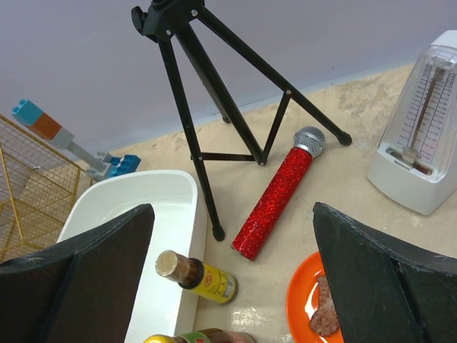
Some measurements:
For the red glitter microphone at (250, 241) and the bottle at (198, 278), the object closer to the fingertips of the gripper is the bottle.
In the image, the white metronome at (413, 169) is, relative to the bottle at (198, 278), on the right.
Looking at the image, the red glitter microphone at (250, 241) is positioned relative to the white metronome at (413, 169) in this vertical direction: down.
